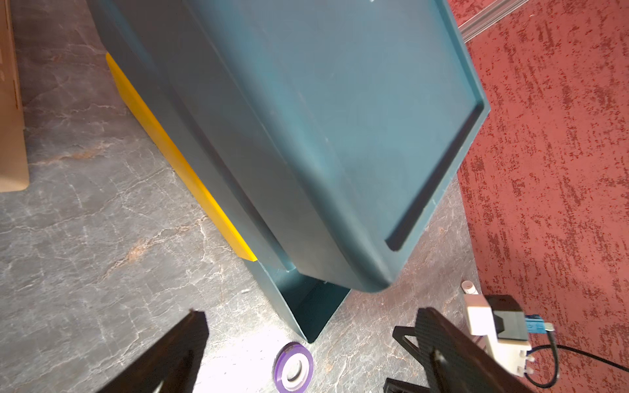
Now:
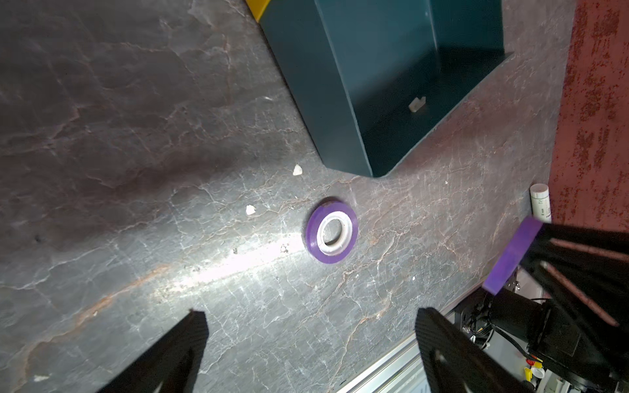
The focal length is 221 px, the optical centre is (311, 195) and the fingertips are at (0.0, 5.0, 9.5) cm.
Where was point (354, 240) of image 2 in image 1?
[311, 373]
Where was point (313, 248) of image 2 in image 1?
[280, 384]
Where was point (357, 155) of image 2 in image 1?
[295, 325]
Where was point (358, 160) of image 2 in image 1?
[298, 330]
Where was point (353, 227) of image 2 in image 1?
[310, 364]
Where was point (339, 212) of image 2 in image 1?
[299, 354]
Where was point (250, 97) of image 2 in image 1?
[234, 293]
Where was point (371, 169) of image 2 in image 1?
[304, 335]
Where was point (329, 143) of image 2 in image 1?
[281, 310]
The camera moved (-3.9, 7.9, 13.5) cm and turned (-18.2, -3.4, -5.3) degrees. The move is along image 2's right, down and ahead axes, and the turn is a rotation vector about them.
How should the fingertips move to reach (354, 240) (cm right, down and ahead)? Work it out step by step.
Same point in image 1: (311, 373)
Lens distortion: small
With the camera's turn undone = (311, 373) rotated by (18.2, 3.4, 5.3) degrees = (312, 278)
Parallax in x = 312 − 354 = -42 px
Pixels from centre = 312 − 311 = 1 px
Depth = (focal length × move right − pixels from centre × move ahead) ÷ parallax = (221 × (-3.9) − 1 × 13.5) ÷ (-42) = (-861.9 − 13.5) ÷ (-42) = -875.4 ÷ (-42) = 20.8 cm
Right of the camera ≈ 4.0 cm
Down from the camera ≈ 4.0 cm
Offset = (right, down, depth) − fingertips = (4.0, 4.0, 20.8) − (0.0, 5.0, 9.5) = (4.0, -1.0, 11.3) cm
Is that point where the fingertips would close? no
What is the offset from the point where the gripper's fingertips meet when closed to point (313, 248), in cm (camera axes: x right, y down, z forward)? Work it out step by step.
Same point in image 1: (280, 384)
Lens distortion: small, but non-square pixels can throw off triangulation
Depth by eye ≈ 19.4 cm
Right of the camera ≈ 0.2 cm
Down from the camera ≈ 4.4 cm
Offset = (right, down, depth) − fingertips = (0.2, 4.4, 19.4) − (0.0, 5.0, 9.5) = (0.2, -0.6, 9.9) cm
Is that point where the fingertips would close? no
